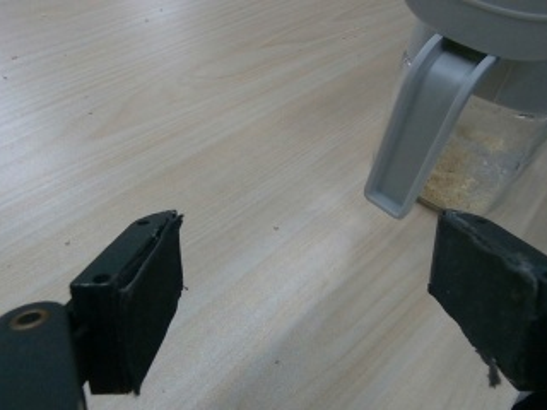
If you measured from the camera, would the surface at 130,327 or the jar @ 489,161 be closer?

The surface at 130,327.

